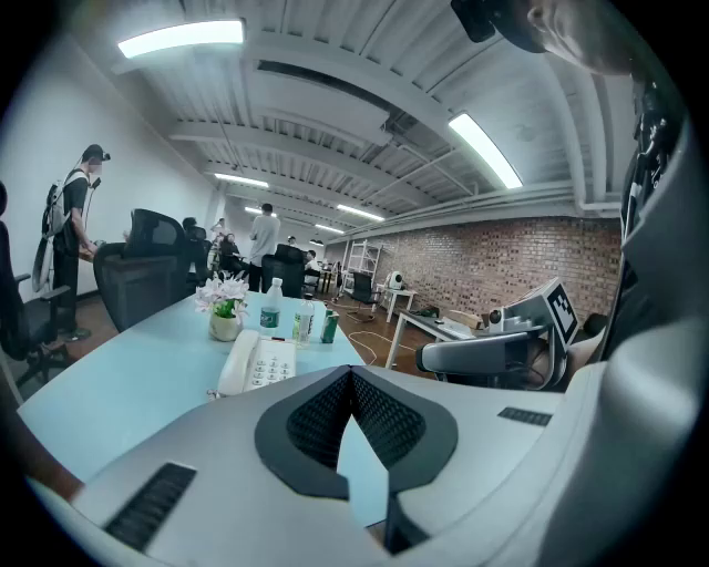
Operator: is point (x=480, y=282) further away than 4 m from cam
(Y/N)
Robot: N
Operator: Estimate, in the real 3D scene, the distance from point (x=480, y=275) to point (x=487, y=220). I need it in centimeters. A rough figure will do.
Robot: 111 cm
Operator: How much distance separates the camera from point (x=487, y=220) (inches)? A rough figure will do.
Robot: 104 in
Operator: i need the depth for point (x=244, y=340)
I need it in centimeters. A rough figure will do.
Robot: 36 cm
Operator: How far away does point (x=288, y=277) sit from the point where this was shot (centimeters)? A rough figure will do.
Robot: 160 cm
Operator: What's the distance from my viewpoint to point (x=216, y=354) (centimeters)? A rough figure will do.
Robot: 38 cm
